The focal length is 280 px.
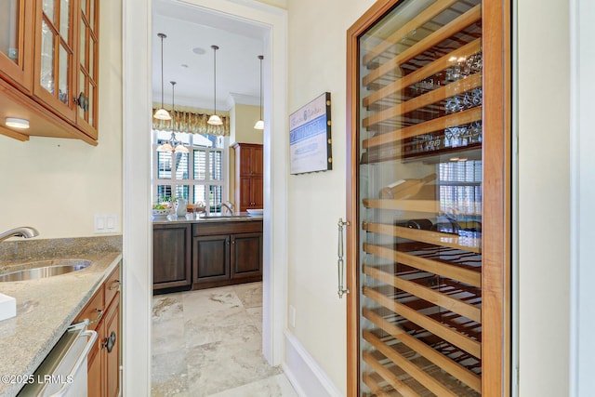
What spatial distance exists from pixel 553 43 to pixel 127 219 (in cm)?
206

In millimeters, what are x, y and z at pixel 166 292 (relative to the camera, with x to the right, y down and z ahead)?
(-1729, 1243, 3725)

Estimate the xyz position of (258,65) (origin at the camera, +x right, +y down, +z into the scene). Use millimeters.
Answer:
(-695, -2396, 5070)

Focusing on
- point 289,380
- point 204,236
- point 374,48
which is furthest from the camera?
point 204,236

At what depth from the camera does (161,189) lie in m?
6.97

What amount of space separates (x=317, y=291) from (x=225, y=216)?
2.77m

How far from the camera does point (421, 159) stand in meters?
1.03

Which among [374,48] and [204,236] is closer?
[374,48]

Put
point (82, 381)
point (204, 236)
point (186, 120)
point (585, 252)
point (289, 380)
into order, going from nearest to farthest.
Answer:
1. point (585, 252)
2. point (82, 381)
3. point (289, 380)
4. point (204, 236)
5. point (186, 120)

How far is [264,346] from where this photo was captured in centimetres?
233

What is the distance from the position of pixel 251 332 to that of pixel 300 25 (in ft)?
8.80

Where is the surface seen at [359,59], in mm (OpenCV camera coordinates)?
(298, -668, 1357)

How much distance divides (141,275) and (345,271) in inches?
51.4

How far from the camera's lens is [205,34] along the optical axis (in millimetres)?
4023

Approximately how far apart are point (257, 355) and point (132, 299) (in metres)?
1.13

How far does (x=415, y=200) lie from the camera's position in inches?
41.4

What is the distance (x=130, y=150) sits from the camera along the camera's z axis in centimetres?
178

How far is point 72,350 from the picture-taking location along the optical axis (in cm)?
82

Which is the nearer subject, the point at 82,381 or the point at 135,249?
the point at 82,381

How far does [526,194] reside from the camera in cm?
67

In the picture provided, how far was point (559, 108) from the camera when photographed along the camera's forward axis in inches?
23.8

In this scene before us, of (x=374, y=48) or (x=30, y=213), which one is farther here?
(x=30, y=213)

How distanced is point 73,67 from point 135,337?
1.57 metres
